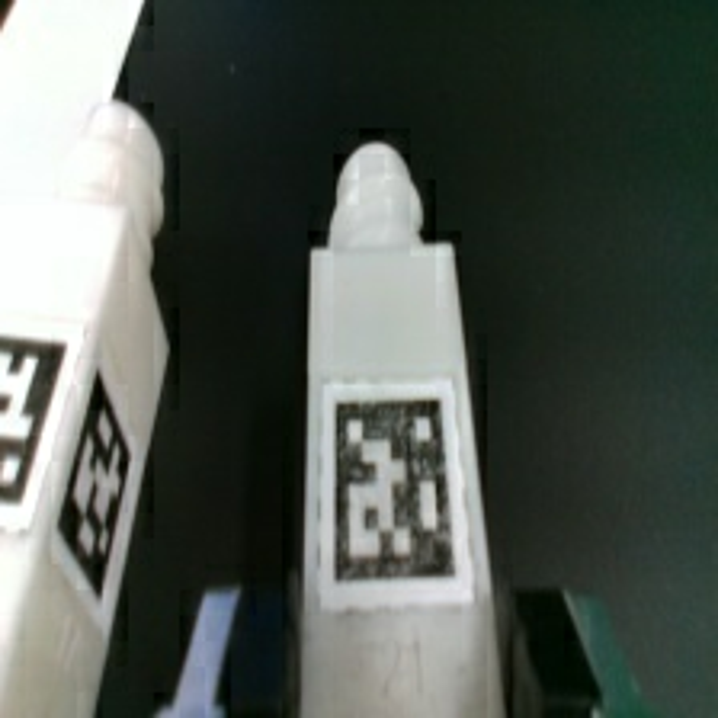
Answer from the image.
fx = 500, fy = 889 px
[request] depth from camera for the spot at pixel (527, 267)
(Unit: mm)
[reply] 146 millimetres
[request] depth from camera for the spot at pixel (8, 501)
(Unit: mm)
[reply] 84 millimetres
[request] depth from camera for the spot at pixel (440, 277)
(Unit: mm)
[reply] 95 millimetres
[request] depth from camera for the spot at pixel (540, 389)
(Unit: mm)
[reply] 131 millimetres
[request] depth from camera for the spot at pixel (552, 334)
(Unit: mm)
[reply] 137 millimetres
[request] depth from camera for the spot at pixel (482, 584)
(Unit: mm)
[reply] 75 millimetres
